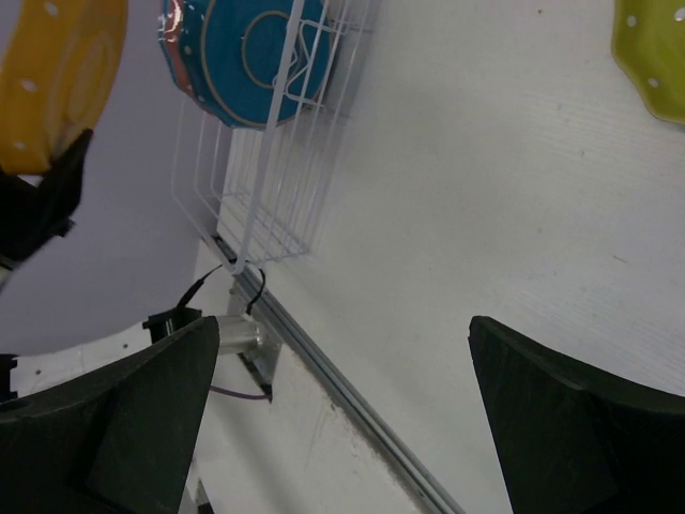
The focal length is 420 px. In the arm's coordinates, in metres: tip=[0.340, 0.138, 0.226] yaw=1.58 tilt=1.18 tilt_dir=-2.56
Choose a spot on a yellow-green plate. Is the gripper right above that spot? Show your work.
Yellow-green plate: at (648, 45)
Going straight down, the gripper lands at: (610, 299)
Error right in the picture ≈ 0.033 m
Error up in the picture ≈ 0.162 m
Picture right, in the arm's axes = (cos(yaw), sin(yaw)) = (cos(1.58), sin(1.58)) = (-0.009, 1.000)
Picture up, in the arm's axes = (-sin(yaw), cos(yaw)) = (-1.000, -0.009)
Move = error right × picture right + error up × picture up = 0.033 × (-0.009, 1.000) + 0.162 × (-1.000, -0.009) = (-0.162, 0.032) m
New position = tip + move = (0.340, 0.138) + (-0.162, 0.032) = (0.178, 0.170) m
Length of the move = √((-0.162)² + 0.032²) = 0.165 m
Lined up (within 0.02 m)? 0.165 ≥ 0.02, so no
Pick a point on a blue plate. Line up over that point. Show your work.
Blue plate: at (231, 38)
Going straight down, the gripper lands at: (610, 299)
Error right in the picture ≈ -0.289 m
Error up in the picture ≈ 0.268 m
Picture right, in the arm's axes = (cos(yaw), sin(yaw)) = (cos(1.58), sin(1.58)) = (-0.009, 1.000)
Picture up, in the arm's axes = (-sin(yaw), cos(yaw)) = (-1.000, -0.009)
Move = error right × picture right + error up × picture up = -0.289 × (-0.009, 1.000) + 0.268 × (-1.000, -0.009) = (-0.265, -0.291) m
New position = tip + move = (0.340, 0.138) + (-0.265, -0.291) = (0.075, -0.153) m
Length of the move = √((-0.265)² + (-0.291)²) = 0.394 m
Lined up to begin with (within 0.02 m)? 0.394 ≥ 0.02, so no
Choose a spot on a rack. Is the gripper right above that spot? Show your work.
Rack: at (260, 182)
Going straight down, the gripper lands at: (610, 299)
Error right in the picture ≈ -0.320 m
Error up in the picture ≈ 0.127 m
Picture right, in the arm's axes = (cos(yaw), sin(yaw)) = (cos(1.58), sin(1.58)) = (-0.009, 1.000)
Picture up, in the arm's axes = (-sin(yaw), cos(yaw)) = (-1.000, -0.009)
Move = error right × picture right + error up × picture up = -0.320 × (-0.009, 1.000) + 0.127 × (-1.000, -0.009) = (-0.124, -0.321) m
New position = tip + move = (0.340, 0.138) + (-0.124, -0.321) = (0.216, -0.183) m
Length of the move = √((-0.124)² + (-0.321)²) = 0.344 m
Lined up (within 0.02 m)? 0.344 ≥ 0.02, so no
